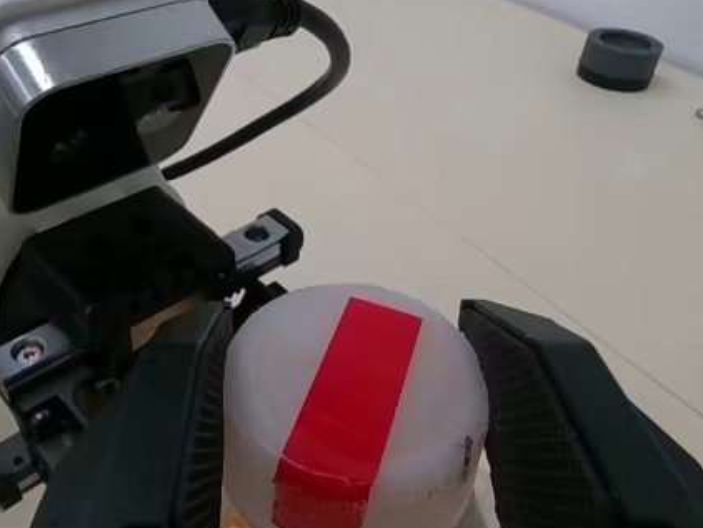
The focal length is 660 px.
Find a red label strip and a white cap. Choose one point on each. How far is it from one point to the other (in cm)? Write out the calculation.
Red label strip: at (334, 450), depth ≈ 8.1 cm
White cap: at (357, 397), depth ≈ 8.7 cm
Offset across the image ≈ 0.6 cm
Depth offset = 8.7 - 8.1 = 0.6 cm
Distance = sqrt(offset across the image^2 + depth offset^2) = sqrt(0.6^2 + 0.6^2) = 0.8 cm
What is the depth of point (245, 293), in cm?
15.4
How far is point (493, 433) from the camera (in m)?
0.089
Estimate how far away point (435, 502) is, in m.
0.083
